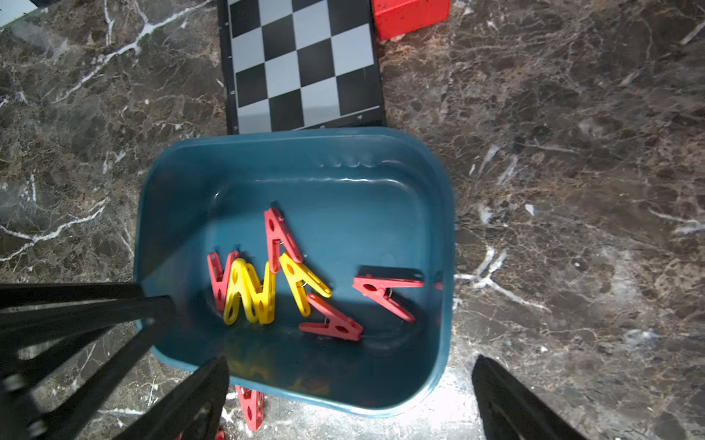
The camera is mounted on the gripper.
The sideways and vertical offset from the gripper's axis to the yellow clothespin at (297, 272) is 1.8 inches left and 1.8 inches down.
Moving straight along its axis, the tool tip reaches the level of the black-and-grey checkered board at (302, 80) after 7.0 inches.
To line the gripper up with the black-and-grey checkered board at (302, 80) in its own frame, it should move 1.6 inches left and 3.8 inches up.
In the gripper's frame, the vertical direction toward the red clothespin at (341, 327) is down.
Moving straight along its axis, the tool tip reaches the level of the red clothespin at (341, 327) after 3.6 inches.
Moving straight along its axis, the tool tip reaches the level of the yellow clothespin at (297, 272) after 4.6 inches.
